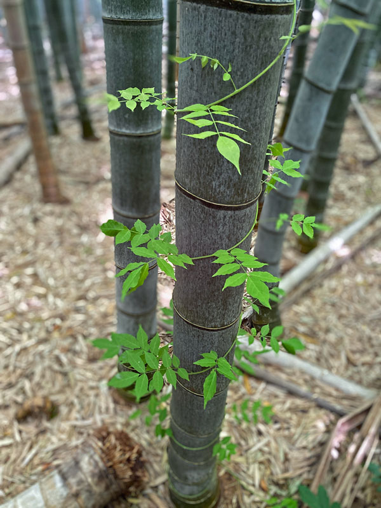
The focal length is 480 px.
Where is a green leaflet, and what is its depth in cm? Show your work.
Pixel: (209, 387)
Endpoints: (204, 408), (214, 369)
Span in pixels = √((214 - 204)² + (408 - 369)²) = 40 px
Real span ≈ 6.6 cm
Depth = focal length × real span / span in pixels = 480 × 6.6 / 40 = 79.2 cm
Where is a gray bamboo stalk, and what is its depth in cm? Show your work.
Pixel: (331, 140)
Endpoints: (303, 251), (364, 30)
Span in pixels = √((364 - 303)² + (251 - 30)²) = 229 px
Real span ≈ 84.2 cm
Depth = focal length × real span / span in pixels = 480 × 84.2 / 229 = 176.5 cm
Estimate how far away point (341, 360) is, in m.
1.493
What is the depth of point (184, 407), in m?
0.893
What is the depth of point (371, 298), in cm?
174.7
